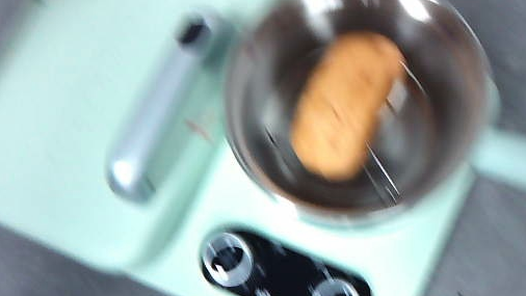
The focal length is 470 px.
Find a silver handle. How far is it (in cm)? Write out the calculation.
Position in the image: (137, 146)
Endpoints: (122, 197), (199, 14)
Size in the image = sqrt((199 - 122)**2 + (197 - 14)**2) = 199 px
Physical size ~ 12.5 cm
Depth = focal length * physical size / size in the image = 470 * 12.5 / 199 = 29.5 cm
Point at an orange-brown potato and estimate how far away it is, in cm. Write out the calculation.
Position in the image: (349, 84)
Endpoints: (313, 173), (375, 33)
Size in the image = sqrt((375 - 313)**2 + (173 - 33)**2) = 153 px
Physical size ~ 9.1 cm
Depth = focal length * physical size / size in the image = 470 * 9.1 / 153 = 28.0 cm
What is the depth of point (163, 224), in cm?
32.9
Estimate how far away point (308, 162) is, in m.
0.289
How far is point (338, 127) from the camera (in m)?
0.272
